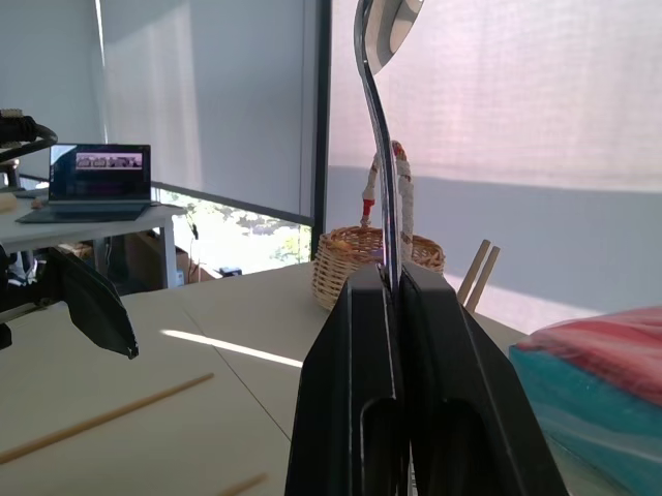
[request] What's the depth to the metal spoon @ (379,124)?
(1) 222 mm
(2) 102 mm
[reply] 2
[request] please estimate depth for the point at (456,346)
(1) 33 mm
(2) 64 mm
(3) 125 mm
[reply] 2
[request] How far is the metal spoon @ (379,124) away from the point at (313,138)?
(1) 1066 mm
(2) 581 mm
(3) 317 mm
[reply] 1
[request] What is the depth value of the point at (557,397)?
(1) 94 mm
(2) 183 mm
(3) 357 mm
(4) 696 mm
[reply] 3
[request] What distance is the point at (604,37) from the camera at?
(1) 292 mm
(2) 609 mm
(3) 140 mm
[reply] 2
